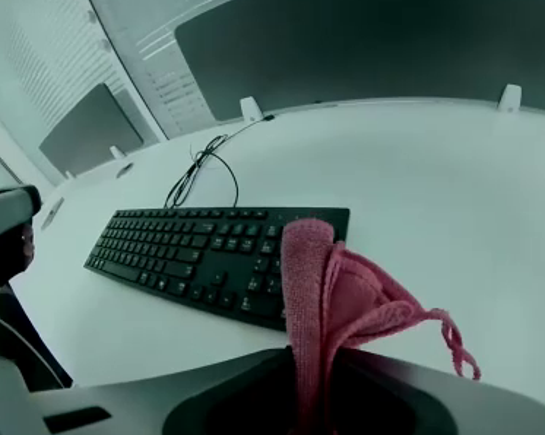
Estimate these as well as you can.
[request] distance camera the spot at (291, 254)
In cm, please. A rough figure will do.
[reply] 11
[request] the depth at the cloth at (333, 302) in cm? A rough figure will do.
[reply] 10
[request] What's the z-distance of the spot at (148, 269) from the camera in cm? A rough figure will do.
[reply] 26
